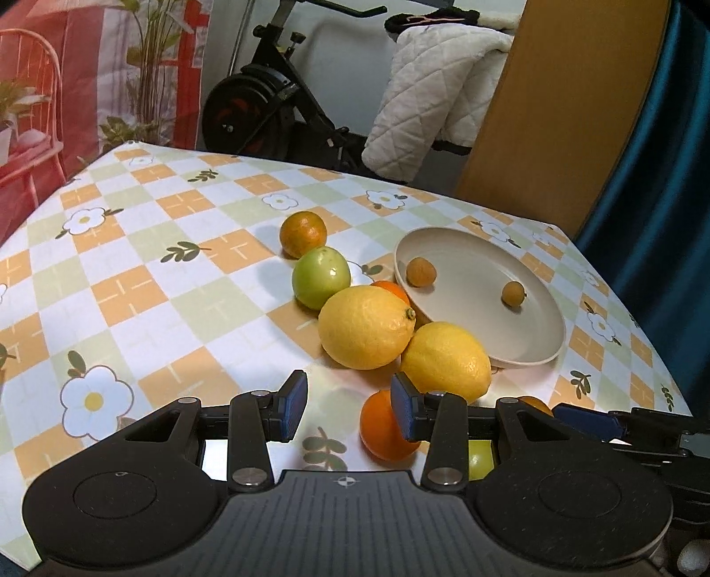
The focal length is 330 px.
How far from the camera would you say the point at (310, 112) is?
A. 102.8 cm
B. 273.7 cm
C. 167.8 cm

A

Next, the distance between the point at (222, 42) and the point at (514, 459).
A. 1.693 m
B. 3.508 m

A

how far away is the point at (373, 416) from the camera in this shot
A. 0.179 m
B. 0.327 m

A

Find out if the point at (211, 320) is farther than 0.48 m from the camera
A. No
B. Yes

A

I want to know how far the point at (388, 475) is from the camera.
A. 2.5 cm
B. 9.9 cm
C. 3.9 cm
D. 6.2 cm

D

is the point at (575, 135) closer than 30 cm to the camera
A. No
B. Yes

A

